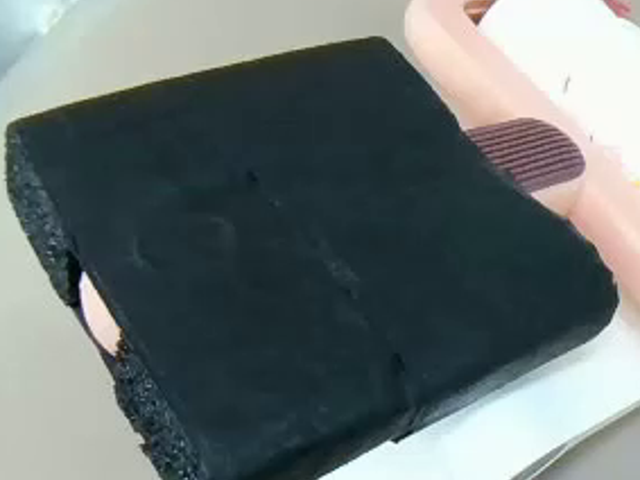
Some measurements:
- distance camera to the point at <356, 175>: 0.14 meters
- the point at <457, 284> camera range: 0.13 meters
- less depth (the point at <313, 7> vs the point at <317, 279>): the point at <317, 279>
- spatial distance the point at <46, 478> to the point at <457, 284>: 0.21 meters
